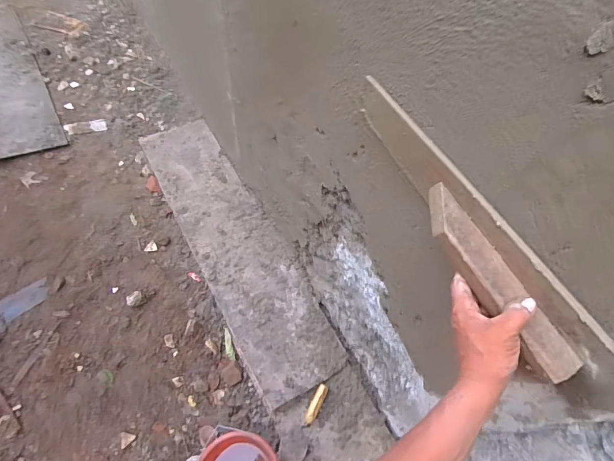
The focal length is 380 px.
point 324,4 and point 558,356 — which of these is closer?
point 558,356

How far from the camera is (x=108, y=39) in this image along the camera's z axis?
208.1cm

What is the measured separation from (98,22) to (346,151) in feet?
6.823

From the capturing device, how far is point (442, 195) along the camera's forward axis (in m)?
0.510

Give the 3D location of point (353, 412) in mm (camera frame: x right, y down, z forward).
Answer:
(150, 594, 1244)

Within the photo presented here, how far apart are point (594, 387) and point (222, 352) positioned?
44.04 inches

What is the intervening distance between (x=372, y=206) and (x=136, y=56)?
1873 millimetres

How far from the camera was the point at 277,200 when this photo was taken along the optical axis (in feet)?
4.409

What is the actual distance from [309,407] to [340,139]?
0.898 m

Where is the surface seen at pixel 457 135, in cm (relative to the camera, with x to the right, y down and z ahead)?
(18.8, -11.9, 47.7)

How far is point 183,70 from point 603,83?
1.887m

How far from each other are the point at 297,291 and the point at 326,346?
0.724ft

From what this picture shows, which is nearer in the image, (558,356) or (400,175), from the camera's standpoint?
(558,356)

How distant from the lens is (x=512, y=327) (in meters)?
0.422

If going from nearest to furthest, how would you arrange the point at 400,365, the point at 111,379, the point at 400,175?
1. the point at 400,175
2. the point at 400,365
3. the point at 111,379

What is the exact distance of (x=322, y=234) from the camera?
110.3cm

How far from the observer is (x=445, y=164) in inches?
19.92

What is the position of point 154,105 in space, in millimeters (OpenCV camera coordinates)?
(-741, -609, 1859)

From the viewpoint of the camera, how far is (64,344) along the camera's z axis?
51.32 inches

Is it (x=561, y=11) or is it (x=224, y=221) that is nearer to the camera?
(x=561, y=11)

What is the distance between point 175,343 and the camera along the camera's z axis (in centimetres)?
135.2

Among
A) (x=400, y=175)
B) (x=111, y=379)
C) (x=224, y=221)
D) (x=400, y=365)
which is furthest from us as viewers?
(x=224, y=221)

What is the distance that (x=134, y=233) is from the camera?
5.002 feet
